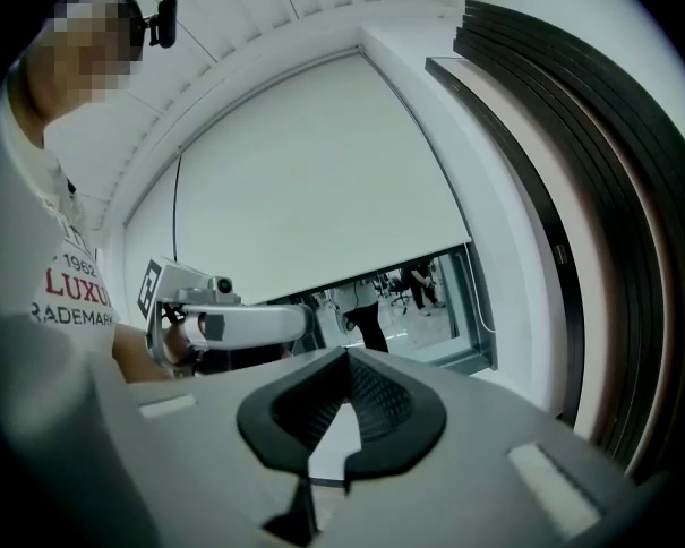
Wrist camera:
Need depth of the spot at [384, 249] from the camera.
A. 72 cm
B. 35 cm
A.
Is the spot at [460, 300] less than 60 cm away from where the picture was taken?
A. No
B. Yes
A.
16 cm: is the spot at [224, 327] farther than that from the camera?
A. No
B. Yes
A.
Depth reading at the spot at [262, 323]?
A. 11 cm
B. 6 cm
A.
